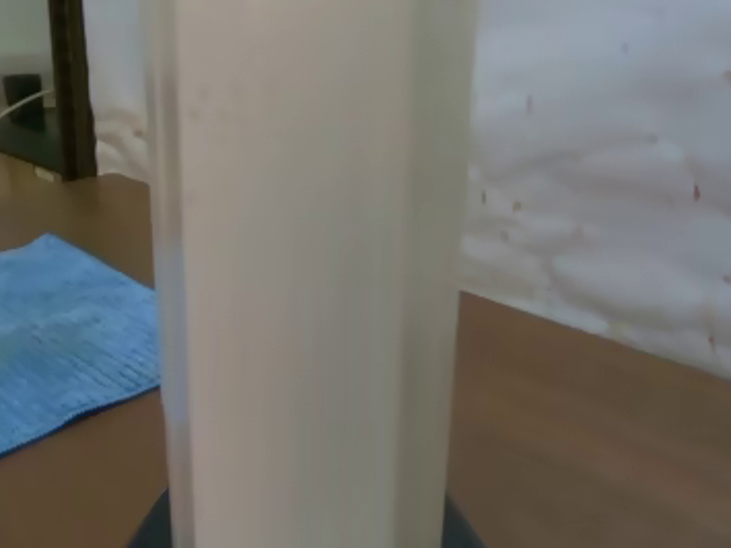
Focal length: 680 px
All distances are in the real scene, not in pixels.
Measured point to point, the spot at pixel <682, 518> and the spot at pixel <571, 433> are 7.2 cm apart.
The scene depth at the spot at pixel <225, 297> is 5.3 cm.
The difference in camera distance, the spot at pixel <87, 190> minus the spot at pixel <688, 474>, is 43.8 cm.
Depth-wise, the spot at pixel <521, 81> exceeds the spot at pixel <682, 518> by 15.8 cm.
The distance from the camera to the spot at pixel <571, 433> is 39.1 cm.
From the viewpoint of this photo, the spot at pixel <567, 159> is 48.4 cm away.
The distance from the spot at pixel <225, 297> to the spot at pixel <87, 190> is 82.4 cm.
